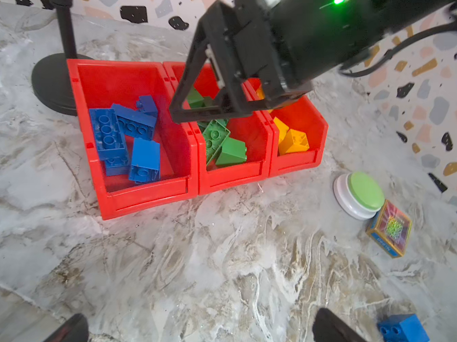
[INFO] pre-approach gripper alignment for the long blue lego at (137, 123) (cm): left by 8.5 / up by 2.8
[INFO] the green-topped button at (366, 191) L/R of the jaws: right
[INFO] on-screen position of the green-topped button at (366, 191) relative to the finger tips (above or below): above
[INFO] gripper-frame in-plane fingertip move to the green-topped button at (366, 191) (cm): right by 29.8 / down by 8.6
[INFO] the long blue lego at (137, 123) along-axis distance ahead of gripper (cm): 27.4
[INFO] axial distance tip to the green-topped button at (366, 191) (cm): 29.8
